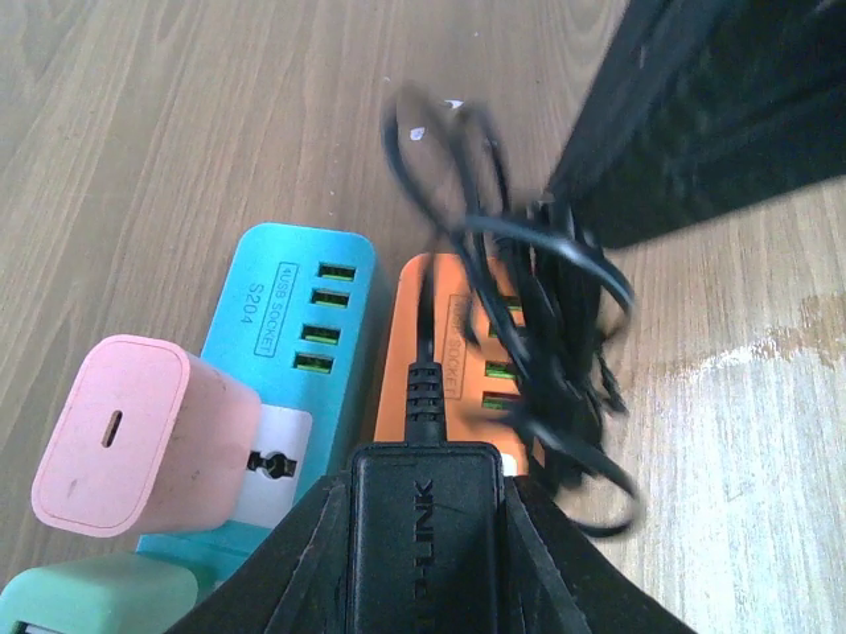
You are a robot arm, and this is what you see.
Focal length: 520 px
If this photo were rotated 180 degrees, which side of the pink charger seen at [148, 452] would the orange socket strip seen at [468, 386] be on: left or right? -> left
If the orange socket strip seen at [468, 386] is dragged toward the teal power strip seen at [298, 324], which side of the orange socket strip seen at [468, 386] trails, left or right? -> right
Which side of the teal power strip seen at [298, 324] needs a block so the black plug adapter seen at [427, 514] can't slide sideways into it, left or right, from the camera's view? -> right
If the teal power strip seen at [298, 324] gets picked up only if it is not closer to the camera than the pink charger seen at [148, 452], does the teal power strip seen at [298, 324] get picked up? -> yes
